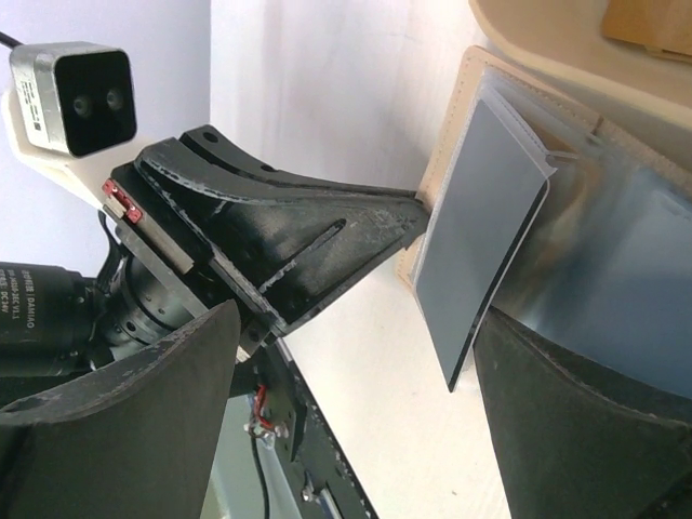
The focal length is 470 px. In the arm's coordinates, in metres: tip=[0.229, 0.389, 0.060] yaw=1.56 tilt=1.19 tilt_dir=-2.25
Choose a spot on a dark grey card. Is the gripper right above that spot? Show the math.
Dark grey card: at (487, 207)
Spot straight below the gripper: (444, 294)
Error right in the image ≈ 0.018 m
Error up in the image ≈ 0.034 m
Image right, in the arm's axes = (cos(yaw), sin(yaw)) = (cos(1.56), sin(1.56)) = (0.011, 1.000)
Image up, in the arm's axes = (-sin(yaw), cos(yaw)) = (-1.000, 0.011)
Move = error right × image right + error up × image up = 0.018 × (0.011, 1.000) + 0.034 × (-1.000, 0.011) = (-0.034, 0.018) m
Target = tip + move = (0.229, 0.389) + (-0.034, 0.018) = (0.195, 0.407) m
Distance to move = √((-0.034)² + 0.018²) = 0.038 m
Lined up (within 0.02 m)? 0.038 ≥ 0.02, so no
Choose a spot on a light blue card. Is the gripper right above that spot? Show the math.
Light blue card: at (676, 293)
Spot straight below the gripper: (444, 294)
Error right in the image ≈ 0.066 m
Error up in the image ≈ 0.019 m
Image right, in the arm's axes = (cos(yaw), sin(yaw)) = (cos(1.56), sin(1.56)) = (0.011, 1.000)
Image up, in the arm's axes = (-sin(yaw), cos(yaw)) = (-1.000, 0.011)
Move = error right × image right + error up × image up = 0.066 × (0.011, 1.000) + 0.019 × (-1.000, 0.011) = (-0.018, 0.066) m
Target = tip + move = (0.229, 0.389) + (-0.018, 0.066) = (0.211, 0.455) m
Distance to move = √((-0.018)² + 0.066²) = 0.068 m
Lined up (within 0.02 m)? 0.068 ≥ 0.02, so no
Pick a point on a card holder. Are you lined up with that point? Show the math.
Card holder: at (449, 120)
Spot straight below the gripper: (444, 294)
Error right in the image ≈ -0.026 m
Error up in the image ≈ 0.060 m
Image right, in the arm's axes = (cos(yaw), sin(yaw)) = (cos(1.56), sin(1.56)) = (0.011, 1.000)
Image up, in the arm's axes = (-sin(yaw), cos(yaw)) = (-1.000, 0.011)
Move = error right × image right + error up × image up = -0.026 × (0.011, 1.000) + 0.060 × (-1.000, 0.011) = (-0.060, -0.025) m
Target = tip + move = (0.229, 0.389) + (-0.060, -0.025) = (0.169, 0.364) m
Distance to move = √((-0.060)² + (-0.025)²) = 0.065 m
Lined up (within 0.02 m)? 0.065 ≥ 0.02, so no
